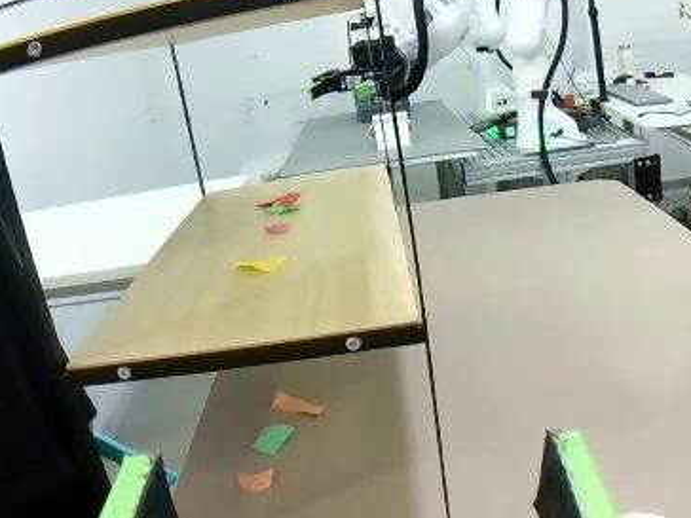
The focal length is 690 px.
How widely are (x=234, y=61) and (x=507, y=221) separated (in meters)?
2.62

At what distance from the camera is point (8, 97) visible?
1936mm

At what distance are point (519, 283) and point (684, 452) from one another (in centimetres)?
35.1

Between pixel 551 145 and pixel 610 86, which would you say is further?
pixel 610 86

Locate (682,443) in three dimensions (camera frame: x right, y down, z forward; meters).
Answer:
(0.250, 0.135, 0.455)

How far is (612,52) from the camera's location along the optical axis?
335.8cm

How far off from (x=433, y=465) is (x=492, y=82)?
7.502 feet

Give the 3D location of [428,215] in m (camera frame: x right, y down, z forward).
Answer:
(0.129, -0.067, 1.063)

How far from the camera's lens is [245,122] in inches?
133.96

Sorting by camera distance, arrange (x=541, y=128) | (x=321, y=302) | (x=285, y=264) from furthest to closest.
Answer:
1. (x=541, y=128)
2. (x=285, y=264)
3. (x=321, y=302)

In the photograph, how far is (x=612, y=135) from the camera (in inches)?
81.32

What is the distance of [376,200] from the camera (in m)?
0.58

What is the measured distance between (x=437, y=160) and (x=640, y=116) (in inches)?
28.20

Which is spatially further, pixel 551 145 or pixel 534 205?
pixel 551 145

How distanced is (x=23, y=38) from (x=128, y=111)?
2.70m

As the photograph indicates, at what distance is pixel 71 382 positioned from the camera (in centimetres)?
36.2

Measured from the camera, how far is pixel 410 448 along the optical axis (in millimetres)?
512

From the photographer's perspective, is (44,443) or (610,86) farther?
(610,86)

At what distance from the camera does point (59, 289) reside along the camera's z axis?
1.10m

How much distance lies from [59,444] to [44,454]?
0.02m

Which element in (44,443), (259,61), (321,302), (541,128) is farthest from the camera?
(259,61)

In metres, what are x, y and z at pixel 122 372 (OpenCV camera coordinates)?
(-0.121, 0.063, 0.359)

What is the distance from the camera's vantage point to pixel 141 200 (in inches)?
61.27
